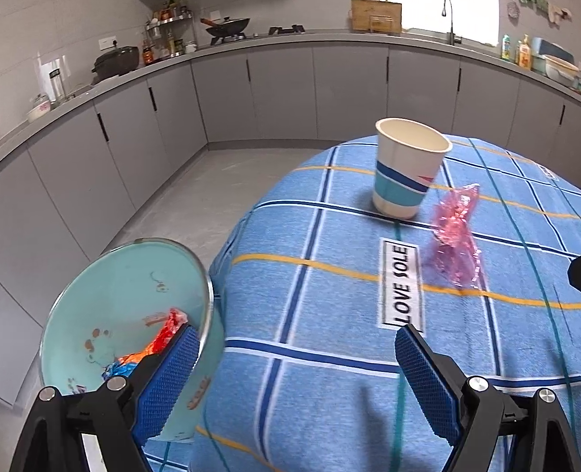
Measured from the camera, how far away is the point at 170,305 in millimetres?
352

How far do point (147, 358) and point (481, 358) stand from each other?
0.662ft

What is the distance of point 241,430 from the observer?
141mm

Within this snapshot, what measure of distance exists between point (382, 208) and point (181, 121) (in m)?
1.692

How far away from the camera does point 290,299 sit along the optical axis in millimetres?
195

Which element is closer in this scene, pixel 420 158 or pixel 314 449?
pixel 314 449

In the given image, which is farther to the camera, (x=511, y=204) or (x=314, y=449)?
(x=511, y=204)

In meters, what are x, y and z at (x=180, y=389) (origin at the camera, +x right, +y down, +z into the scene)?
(-0.042, 0.058, 0.087)

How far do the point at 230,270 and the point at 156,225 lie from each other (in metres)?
1.293

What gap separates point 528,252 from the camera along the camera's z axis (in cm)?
21.5

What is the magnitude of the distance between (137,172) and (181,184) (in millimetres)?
364

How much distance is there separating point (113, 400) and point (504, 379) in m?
0.222

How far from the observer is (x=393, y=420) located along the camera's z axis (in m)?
0.120

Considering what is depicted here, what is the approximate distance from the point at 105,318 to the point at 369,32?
2135 millimetres

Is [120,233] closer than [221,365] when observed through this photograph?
No

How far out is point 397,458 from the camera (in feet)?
0.331

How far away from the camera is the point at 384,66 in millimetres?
1298

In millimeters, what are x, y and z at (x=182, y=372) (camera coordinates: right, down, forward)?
(-42, 52, 91)

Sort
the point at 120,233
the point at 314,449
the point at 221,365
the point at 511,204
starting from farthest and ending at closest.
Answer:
1. the point at 120,233
2. the point at 511,204
3. the point at 221,365
4. the point at 314,449

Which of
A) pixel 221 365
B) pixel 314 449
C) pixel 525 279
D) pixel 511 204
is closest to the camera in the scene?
pixel 314 449

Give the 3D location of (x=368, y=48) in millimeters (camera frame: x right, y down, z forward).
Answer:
(424, -1061, 1249)

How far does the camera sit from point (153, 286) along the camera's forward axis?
1.086ft

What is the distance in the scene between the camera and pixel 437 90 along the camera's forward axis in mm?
1289
